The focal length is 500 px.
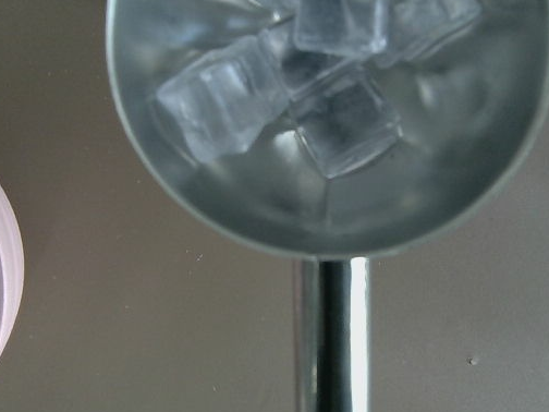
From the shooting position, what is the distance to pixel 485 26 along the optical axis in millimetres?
149

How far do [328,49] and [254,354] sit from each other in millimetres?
260

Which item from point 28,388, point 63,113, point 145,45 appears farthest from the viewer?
point 28,388

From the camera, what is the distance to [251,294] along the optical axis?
1.144 feet

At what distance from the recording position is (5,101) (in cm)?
32.0

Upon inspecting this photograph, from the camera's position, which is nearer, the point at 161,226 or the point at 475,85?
the point at 475,85

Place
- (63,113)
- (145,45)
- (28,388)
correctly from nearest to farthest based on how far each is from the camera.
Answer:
(145,45)
(63,113)
(28,388)

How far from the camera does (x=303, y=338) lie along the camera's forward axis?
101 mm

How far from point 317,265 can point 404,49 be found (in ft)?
0.245

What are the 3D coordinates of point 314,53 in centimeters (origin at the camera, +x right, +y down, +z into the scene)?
(1.1, -4.4, 14.4)

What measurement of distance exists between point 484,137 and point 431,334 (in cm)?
22.1

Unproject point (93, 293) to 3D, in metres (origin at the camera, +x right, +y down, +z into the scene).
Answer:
(-0.122, 0.059, 0.340)

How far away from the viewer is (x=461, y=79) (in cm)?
14.7

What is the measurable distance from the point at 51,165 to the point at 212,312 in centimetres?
14.3

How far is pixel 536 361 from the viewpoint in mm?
373

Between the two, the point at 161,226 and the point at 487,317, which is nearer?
the point at 161,226

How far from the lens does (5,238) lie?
0.257 m

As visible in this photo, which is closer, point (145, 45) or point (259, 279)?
point (145, 45)

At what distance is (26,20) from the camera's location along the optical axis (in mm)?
315

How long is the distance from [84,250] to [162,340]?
81 mm

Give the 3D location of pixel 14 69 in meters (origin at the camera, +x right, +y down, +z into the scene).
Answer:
(-0.163, -0.086, 0.318)

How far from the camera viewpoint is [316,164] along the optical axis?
14.6 centimetres

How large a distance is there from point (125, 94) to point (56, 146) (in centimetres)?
20.7
